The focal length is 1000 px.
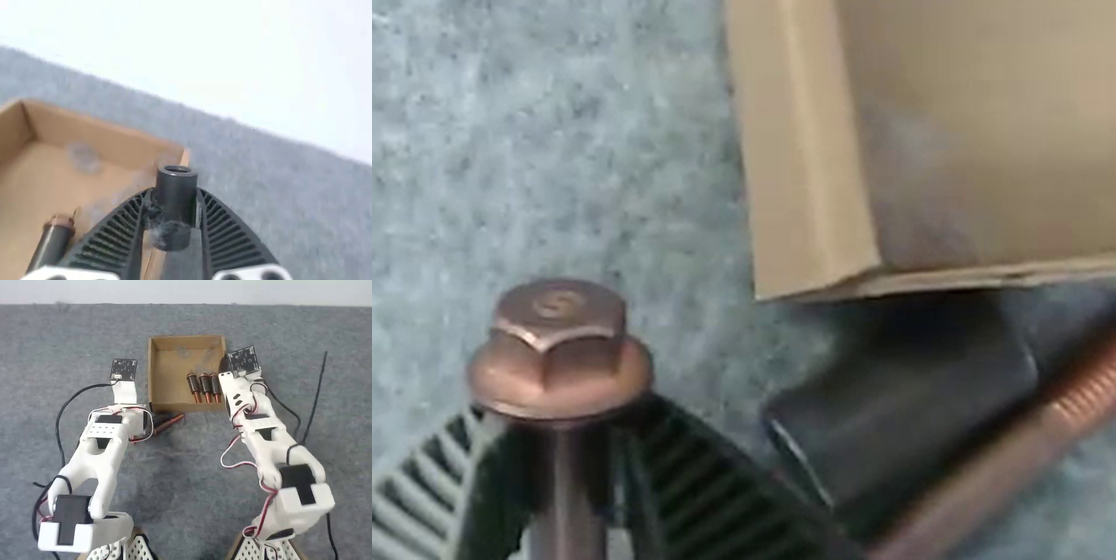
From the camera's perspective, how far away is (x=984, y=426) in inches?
6.34

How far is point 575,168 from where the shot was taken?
0.164 m

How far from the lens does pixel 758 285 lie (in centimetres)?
15.9

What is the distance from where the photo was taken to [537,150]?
16.4 cm

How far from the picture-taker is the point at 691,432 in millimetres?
116

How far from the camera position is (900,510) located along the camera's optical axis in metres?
0.156

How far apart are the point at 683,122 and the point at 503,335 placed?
68mm

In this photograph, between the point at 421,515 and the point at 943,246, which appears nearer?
the point at 421,515

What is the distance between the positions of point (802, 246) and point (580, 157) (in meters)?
0.050

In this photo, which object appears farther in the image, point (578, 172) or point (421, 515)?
point (578, 172)

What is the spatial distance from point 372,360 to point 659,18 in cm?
7.5

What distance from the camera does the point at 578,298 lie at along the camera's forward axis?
0.118m

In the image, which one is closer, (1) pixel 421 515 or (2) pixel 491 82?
(1) pixel 421 515

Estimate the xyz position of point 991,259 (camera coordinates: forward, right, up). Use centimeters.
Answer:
(17.8, 4.2, 0.4)

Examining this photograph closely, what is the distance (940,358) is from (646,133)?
60 millimetres

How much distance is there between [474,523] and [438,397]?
0.189 feet

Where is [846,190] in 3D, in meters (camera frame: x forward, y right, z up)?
(0.127, 0.013, 0.011)

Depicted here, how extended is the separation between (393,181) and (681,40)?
0.055 m

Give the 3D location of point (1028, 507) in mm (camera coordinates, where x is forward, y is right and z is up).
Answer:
(170, 46, -37)

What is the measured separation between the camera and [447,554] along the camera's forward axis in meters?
0.094

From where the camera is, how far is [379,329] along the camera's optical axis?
0.154 metres
